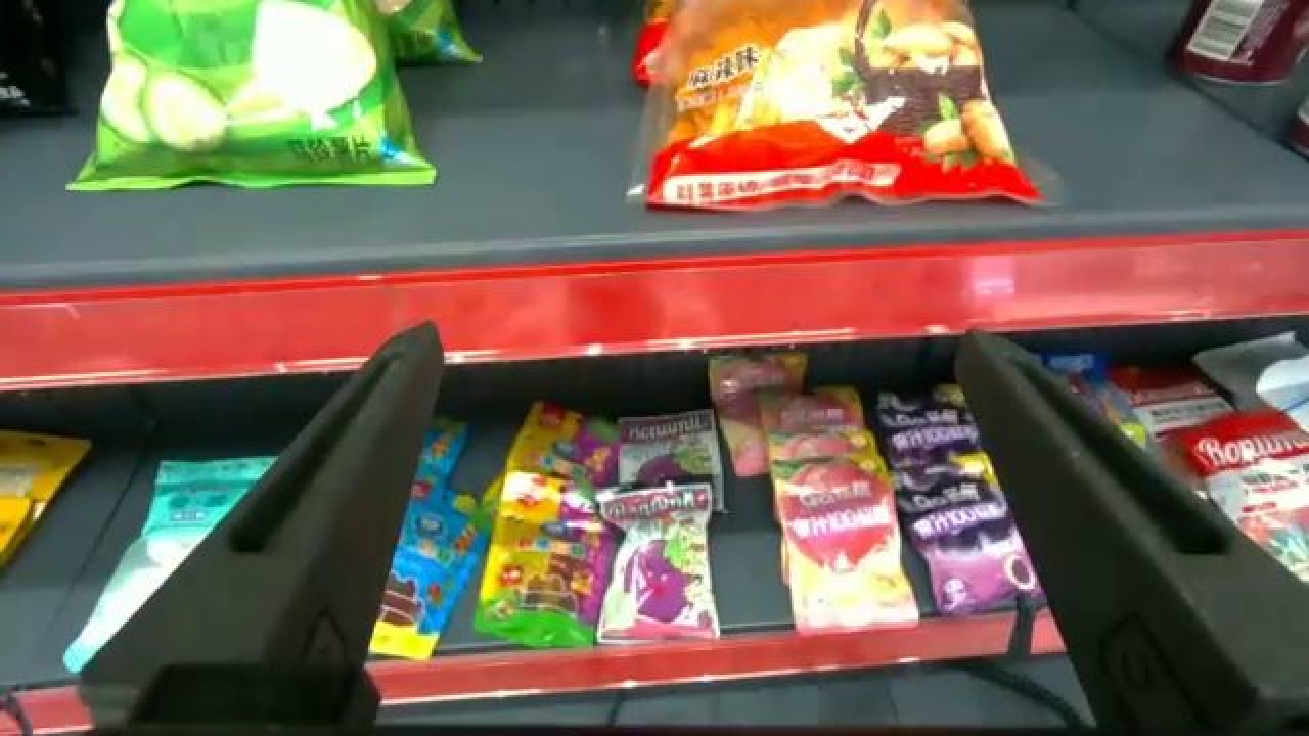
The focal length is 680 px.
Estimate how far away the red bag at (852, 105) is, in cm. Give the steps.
Physical span ≈ 15.6 cm
Edges: (647, 105), (995, 105)
Span in the image = 995 - 647 = 348 px
Distance from the camera = focal length · physical span / span in the image = 680 · 15.6 / 348 = 30.5 cm
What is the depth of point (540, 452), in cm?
69.8
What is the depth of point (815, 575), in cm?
61.3
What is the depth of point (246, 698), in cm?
6.3
